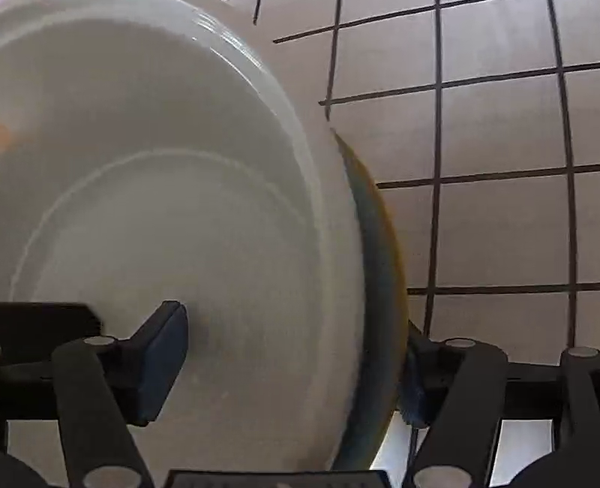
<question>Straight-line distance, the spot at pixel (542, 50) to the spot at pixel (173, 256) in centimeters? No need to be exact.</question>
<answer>15cm</answer>
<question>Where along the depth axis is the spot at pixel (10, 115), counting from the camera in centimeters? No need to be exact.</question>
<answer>13cm</answer>
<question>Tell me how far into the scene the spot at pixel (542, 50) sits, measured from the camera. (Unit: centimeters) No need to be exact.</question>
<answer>19cm</answer>
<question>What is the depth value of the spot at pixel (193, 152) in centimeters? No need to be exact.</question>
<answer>14cm</answer>
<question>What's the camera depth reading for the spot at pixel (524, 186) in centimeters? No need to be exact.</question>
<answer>18cm</answer>
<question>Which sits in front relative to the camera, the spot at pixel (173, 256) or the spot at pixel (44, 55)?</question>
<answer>The spot at pixel (44, 55)</answer>
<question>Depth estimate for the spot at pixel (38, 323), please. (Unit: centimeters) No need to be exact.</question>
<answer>13cm</answer>
